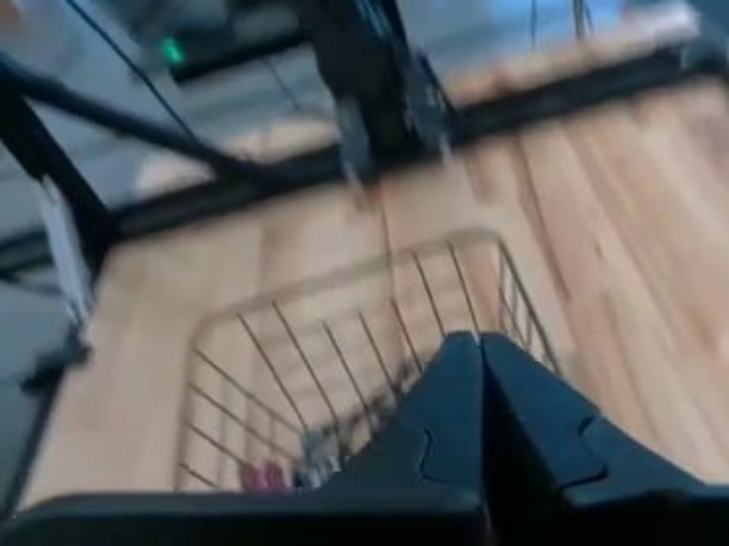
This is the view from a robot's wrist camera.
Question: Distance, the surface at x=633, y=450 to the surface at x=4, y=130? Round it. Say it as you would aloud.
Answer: Seventy-four centimetres

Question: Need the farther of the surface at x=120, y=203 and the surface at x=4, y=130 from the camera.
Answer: The surface at x=120, y=203

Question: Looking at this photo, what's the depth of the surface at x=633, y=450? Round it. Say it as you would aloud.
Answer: Six centimetres

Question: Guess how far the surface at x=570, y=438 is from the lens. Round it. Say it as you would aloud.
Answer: Seven centimetres

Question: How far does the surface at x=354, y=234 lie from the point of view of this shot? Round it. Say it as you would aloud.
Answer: Sixty-seven centimetres

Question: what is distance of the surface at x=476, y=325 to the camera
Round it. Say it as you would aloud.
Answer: Fifty-three centimetres

